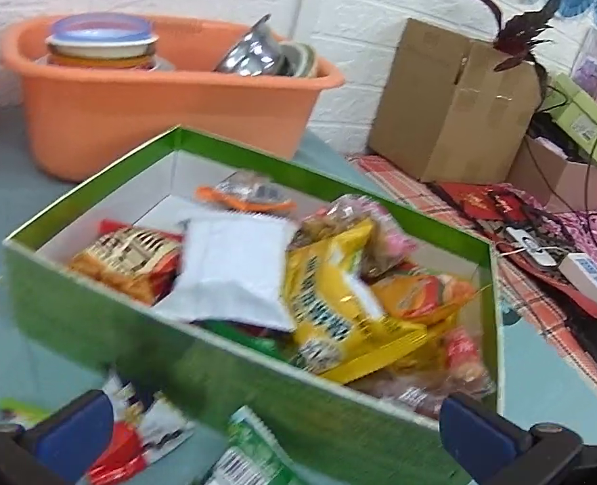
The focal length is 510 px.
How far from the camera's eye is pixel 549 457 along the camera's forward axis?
0.07 meters

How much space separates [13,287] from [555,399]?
1.264 feet

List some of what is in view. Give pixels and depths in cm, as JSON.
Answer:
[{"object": "red-and-white packet", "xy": [130, 435], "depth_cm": 21.1}, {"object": "cardboard box", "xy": [455, 99], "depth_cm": 73.1}, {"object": "green packet", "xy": [245, 482], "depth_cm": 19.9}, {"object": "green box", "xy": [279, 397], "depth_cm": 22.4}]

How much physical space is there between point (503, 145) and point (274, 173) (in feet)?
2.00

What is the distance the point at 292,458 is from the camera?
24.7 centimetres

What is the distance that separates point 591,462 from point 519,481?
1.7cm

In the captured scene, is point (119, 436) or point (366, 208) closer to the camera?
point (119, 436)

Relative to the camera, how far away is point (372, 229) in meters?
0.31

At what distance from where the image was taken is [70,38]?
0.40 metres

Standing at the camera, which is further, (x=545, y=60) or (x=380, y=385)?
(x=545, y=60)

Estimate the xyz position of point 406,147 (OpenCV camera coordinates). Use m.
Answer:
(0.179, -0.159, 0.819)

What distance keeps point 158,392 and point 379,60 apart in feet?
2.31

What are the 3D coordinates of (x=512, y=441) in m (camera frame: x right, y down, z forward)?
(0.043, 0.039, 0.089)

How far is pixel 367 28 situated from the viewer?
752mm

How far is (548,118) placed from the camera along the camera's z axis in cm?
92.5

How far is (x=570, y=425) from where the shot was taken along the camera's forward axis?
325mm

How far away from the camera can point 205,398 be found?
0.795 feet

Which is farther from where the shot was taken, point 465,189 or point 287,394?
point 465,189
